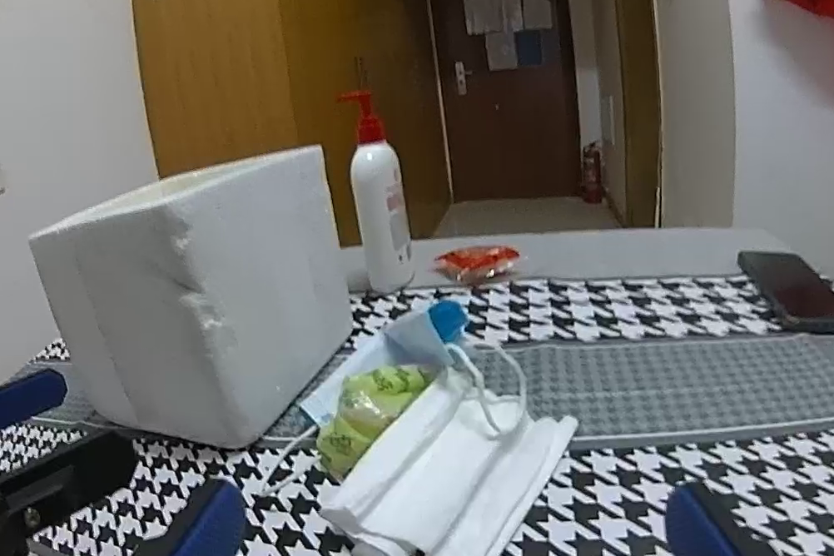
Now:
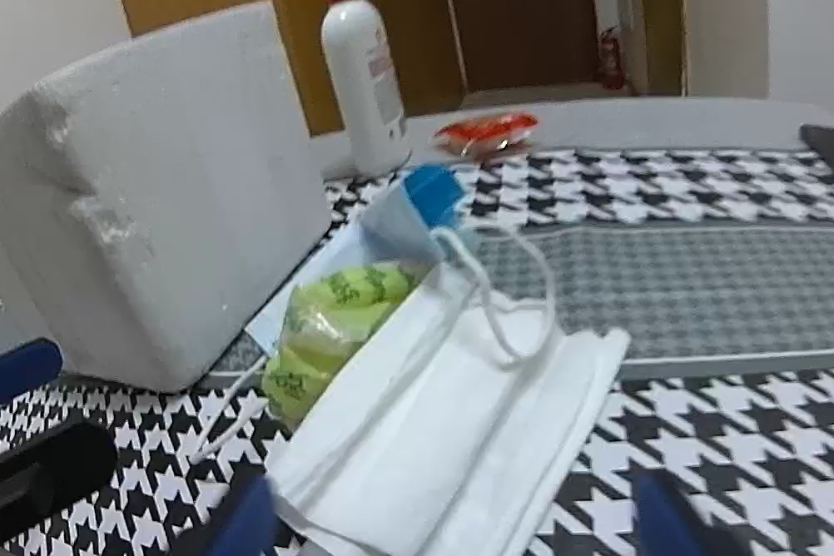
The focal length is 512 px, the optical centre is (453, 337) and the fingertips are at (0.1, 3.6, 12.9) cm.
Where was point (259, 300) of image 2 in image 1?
[301, 385]
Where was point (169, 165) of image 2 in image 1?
[250, 275]
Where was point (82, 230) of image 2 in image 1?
[188, 316]
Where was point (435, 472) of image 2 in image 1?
[446, 500]
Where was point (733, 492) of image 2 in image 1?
[644, 517]
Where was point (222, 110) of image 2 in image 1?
[285, 236]
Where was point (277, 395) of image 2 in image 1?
[329, 452]
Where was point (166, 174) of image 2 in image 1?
[248, 282]
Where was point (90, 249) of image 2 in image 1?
[192, 331]
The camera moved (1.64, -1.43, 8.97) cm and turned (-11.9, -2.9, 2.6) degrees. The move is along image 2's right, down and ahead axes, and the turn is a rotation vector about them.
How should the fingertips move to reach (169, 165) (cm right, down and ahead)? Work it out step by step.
In image 1: (250, 275)
Lens distortion: too large to triangulate
Depth by eye ≈ 19.6 cm
Right of the camera ≈ -12.9 cm
Down from the camera ≈ -7.8 cm
Offset = (right, down, depth) − fingertips = (-12.9, -7.8, 19.6) − (0.1, 3.6, 12.9) = (-13.0, -11.4, 6.7) cm
Would closing now pinch that exact spot? no
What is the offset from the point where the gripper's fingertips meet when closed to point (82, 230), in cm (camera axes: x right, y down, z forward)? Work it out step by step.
In image 1: (188, 316)
Lens distortion: too large to triangulate
Depth by eye ≈ 16.4 cm
Right of the camera ≈ -15.1 cm
Down from the camera ≈ -4.4 cm
Offset = (right, down, depth) − fingertips = (-15.1, -4.4, 16.4) − (0.1, 3.6, 12.9) = (-15.2, -8.0, 3.5) cm
Would closing now pinch that exact spot? no
